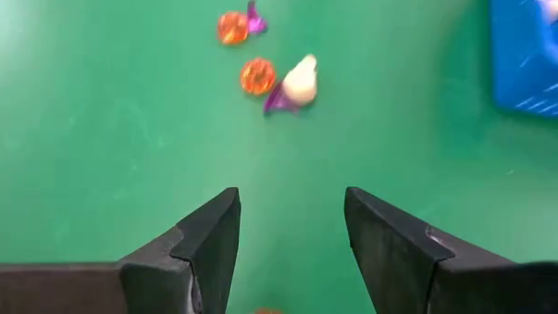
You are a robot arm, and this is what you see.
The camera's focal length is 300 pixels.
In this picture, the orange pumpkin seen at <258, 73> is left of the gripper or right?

Left

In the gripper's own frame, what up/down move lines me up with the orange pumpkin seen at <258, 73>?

Up: 1.4 in

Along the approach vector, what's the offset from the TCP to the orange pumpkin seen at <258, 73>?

About 4.4 in

